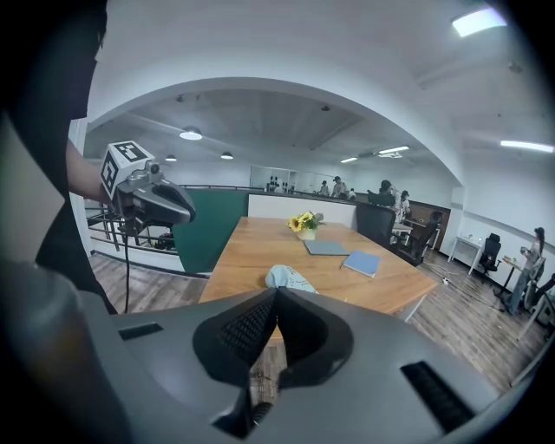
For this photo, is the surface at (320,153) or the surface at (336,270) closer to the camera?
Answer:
the surface at (336,270)
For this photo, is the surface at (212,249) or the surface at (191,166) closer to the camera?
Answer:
the surface at (212,249)
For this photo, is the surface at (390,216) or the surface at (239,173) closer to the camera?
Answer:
the surface at (390,216)
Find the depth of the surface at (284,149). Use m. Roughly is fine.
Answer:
approximately 4.5 meters
